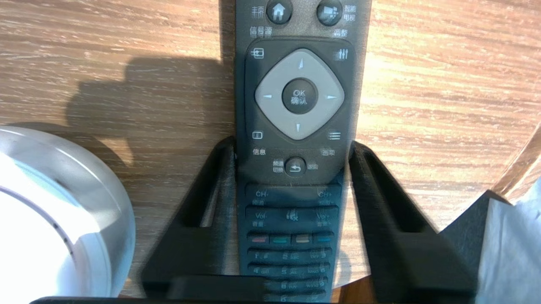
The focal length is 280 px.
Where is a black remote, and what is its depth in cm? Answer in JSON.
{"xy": [299, 61], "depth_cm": 9.0}
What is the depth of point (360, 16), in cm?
8.9
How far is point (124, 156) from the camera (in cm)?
12.5
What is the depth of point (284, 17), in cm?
8.7
